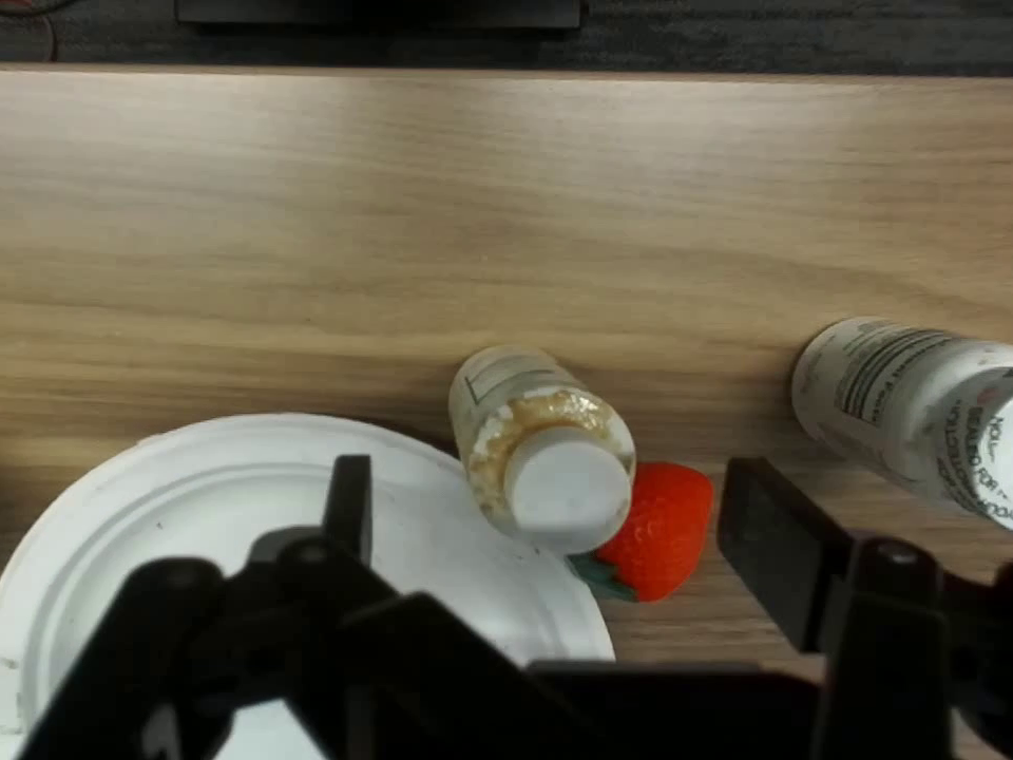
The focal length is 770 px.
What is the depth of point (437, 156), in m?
0.246
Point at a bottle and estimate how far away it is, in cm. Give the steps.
Location: (541, 434)
Edge pixels: (484, 515), (587, 390)
Apparent size = sqrt((587 - 484)**2 + (515 - 390)**2) = 162 px
Actual size ~ 3.9 cm
Distance = focal length * actual size / apparent size = 770 * 3.9 / 162 = 18.5 cm
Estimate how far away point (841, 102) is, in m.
0.244
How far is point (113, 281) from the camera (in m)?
0.254
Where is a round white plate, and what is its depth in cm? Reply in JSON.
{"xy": [217, 481], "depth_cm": 25.6}
